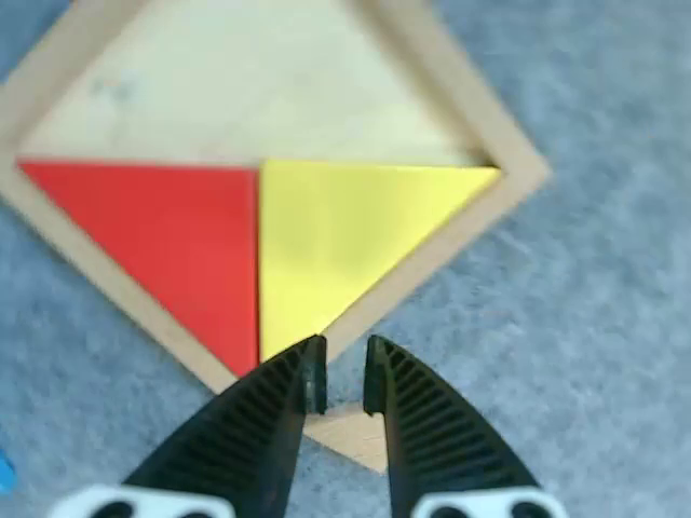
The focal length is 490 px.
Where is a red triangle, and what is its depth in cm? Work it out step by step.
Position in the image: (178, 226)
Opposite edges: (129, 273), (229, 168)
Apparent span = sqrt((229 - 129)^2 + (273 - 168)^2) = 145 px
Real span ≈ 4.4 cm
Distance from the camera = focal length * real span / apparent span = 490 * 4.4 / 145 = 14.9 cm
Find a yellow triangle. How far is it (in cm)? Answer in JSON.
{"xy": [339, 223], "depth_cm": 14.4}
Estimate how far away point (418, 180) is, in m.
0.141
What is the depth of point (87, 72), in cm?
13.4
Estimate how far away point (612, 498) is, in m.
0.177
